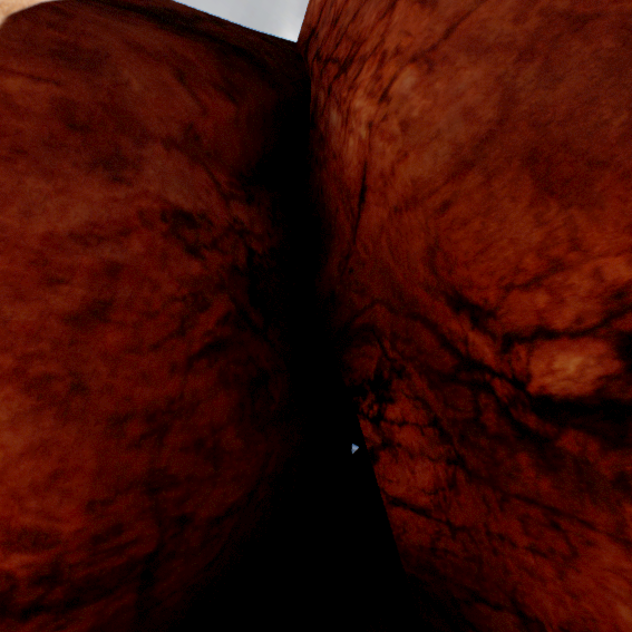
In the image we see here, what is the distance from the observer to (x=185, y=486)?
12.3 ft

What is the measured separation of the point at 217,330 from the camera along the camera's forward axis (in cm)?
388

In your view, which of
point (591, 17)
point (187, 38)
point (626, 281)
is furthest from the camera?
point (187, 38)

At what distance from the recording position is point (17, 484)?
2790 millimetres

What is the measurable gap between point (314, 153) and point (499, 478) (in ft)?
16.4

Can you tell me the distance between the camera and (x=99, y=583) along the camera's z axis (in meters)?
3.26

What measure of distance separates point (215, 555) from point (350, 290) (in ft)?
12.4

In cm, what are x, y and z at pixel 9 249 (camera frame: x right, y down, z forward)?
(-248, -54, 284)

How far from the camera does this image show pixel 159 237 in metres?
3.32

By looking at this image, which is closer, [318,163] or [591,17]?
[591,17]

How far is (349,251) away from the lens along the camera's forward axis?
513cm

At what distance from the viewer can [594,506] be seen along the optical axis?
115 inches

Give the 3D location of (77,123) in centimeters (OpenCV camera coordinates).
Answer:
(-213, -172, 310)

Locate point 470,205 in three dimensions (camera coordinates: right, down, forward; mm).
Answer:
(1316, -940, 3011)

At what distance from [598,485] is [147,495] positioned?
3.81 metres

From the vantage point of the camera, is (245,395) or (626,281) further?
(245,395)

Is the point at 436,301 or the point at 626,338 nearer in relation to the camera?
the point at 626,338

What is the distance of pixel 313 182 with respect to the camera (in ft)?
19.0

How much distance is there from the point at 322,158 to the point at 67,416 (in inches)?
181

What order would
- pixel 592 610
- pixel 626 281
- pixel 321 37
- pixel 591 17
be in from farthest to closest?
1. pixel 321 37
2. pixel 592 610
3. pixel 591 17
4. pixel 626 281

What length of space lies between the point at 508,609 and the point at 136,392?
439 centimetres

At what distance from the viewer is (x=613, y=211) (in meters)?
2.43

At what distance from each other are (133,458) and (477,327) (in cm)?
335
